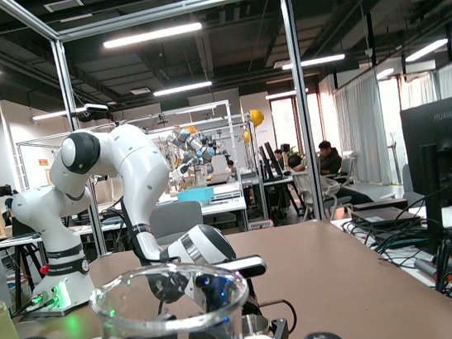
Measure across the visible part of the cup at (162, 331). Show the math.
Real size ≈ 4.4 cm
Edge pixels: (103, 331), (241, 331)
Apparent size = 241 − 103 = 138 px
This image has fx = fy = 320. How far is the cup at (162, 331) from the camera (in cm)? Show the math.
Distance from the camera = focal length × real size / apparent size = 320 × 4.4 / 138 = 10.2 cm
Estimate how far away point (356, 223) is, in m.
1.339
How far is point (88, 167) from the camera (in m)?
0.795
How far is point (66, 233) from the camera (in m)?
1.004
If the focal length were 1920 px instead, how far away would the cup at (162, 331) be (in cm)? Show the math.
Distance from the camera = focal length × real size / apparent size = 1920 × 4.4 / 138 = 61.2 cm
